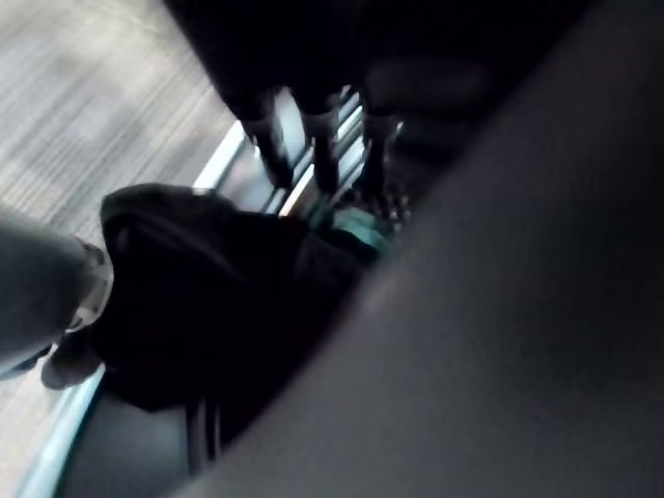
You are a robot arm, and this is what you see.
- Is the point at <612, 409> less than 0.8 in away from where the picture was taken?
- no
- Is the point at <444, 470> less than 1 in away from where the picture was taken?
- no
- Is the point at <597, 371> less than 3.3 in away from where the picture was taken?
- yes
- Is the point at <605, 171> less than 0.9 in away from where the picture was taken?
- no
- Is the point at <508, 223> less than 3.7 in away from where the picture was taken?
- yes
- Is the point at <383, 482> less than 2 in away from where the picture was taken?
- no
